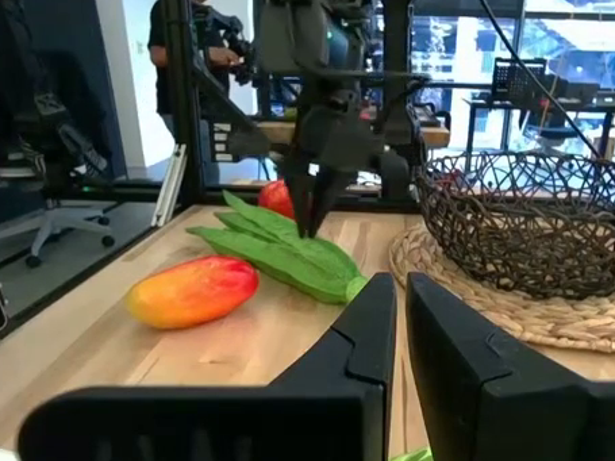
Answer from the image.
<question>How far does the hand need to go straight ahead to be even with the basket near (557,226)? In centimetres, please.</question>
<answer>28.9</answer>
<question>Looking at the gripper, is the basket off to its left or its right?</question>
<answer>right</answer>
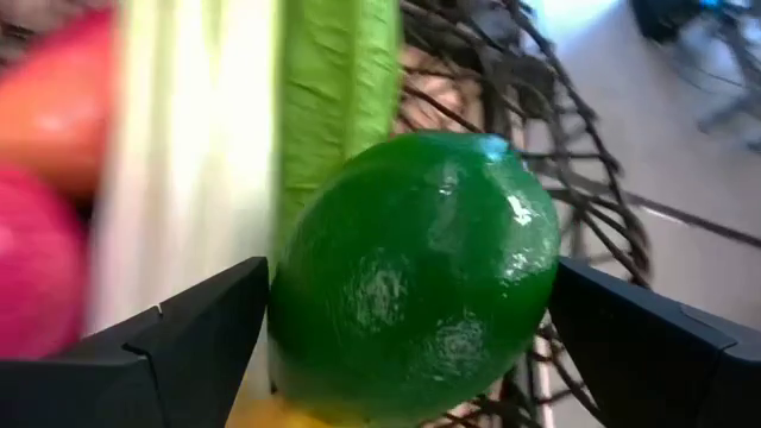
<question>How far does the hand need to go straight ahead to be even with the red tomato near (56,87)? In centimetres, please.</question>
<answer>3.4</answer>
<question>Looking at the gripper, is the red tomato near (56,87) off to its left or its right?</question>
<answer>left</answer>
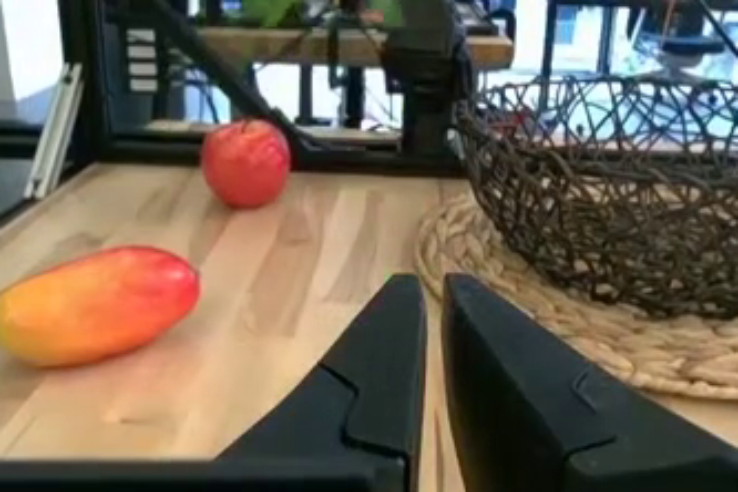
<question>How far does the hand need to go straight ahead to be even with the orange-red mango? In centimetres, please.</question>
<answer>25.7</answer>
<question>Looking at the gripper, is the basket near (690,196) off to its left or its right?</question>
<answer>right</answer>
